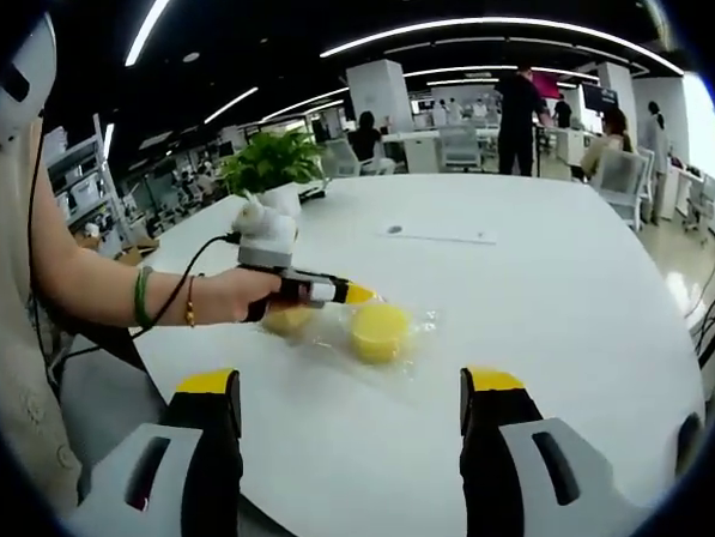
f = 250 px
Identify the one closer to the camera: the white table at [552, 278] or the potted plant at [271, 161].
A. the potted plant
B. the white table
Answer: B
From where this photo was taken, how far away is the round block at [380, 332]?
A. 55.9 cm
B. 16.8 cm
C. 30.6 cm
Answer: C
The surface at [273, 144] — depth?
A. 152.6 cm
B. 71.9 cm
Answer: B
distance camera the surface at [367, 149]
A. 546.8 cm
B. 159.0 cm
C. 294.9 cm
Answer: C
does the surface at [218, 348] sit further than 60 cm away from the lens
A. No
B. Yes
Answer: A
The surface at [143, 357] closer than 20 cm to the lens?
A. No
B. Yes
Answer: A
